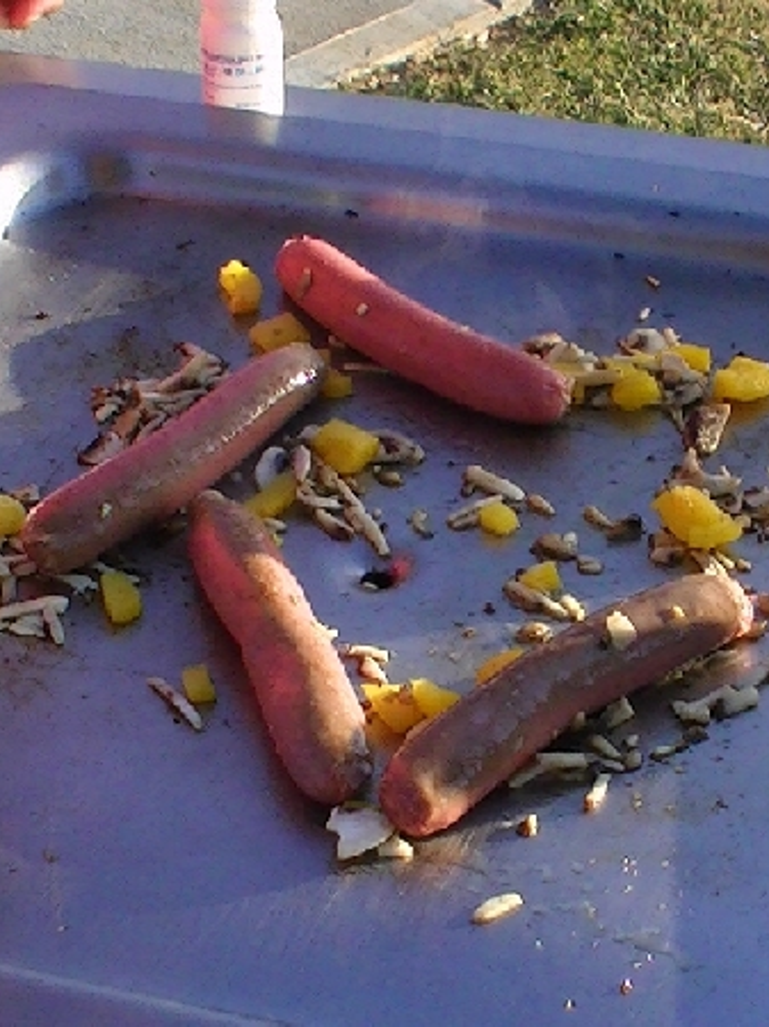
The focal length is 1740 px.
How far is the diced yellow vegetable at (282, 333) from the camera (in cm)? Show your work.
Endpoints: (249, 342), (305, 327)
Real span ≈ 2.5 cm
Span in the image = √((305 - 249)² + (342 - 327)²) = 58 px
Distance = focal length × real span / span in the image = 1740 × 2.5 / 58 = 75.0 cm
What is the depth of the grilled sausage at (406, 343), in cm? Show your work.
Endpoints: (275, 259), (562, 417)
Real span ≈ 13.4 cm
Span in the image = √((562 - 275)² + (417 - 259)²) = 328 px
Distance = focal length × real span / span in the image = 1740 × 13.4 / 328 = 71.1 cm
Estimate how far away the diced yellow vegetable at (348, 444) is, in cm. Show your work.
Endpoints: (317, 427), (371, 464)
Real span ≈ 2.6 cm
Span in the image = √((371 - 317)² + (464 - 427)²) = 65 px
Distance = focal length × real span / span in the image = 1740 × 2.6 / 65 = 69.6 cm
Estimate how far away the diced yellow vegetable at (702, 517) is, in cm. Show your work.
Endpoints: (661, 490), (726, 549)
Real span ≈ 3.2 cm
Span in the image = √((726 - 661)² + (549 - 490)²) = 88 px
Distance = focal length × real span / span in the image = 1740 × 3.2 / 88 = 63.3 cm
